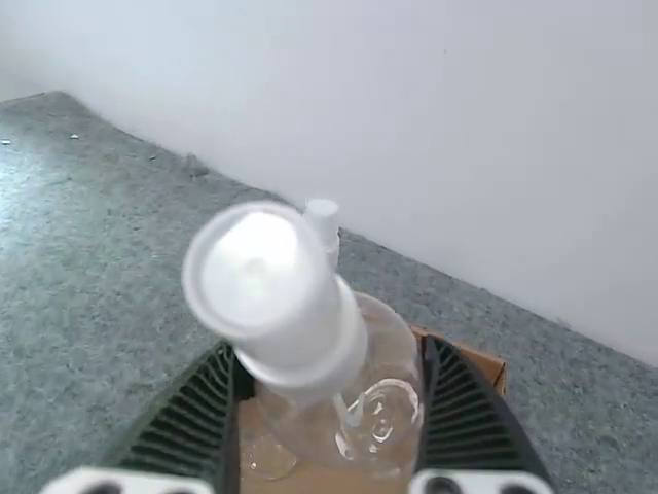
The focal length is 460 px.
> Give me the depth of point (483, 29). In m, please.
0.367 meters.
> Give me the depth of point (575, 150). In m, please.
0.382 meters.
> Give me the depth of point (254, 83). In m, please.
0.499 meters.
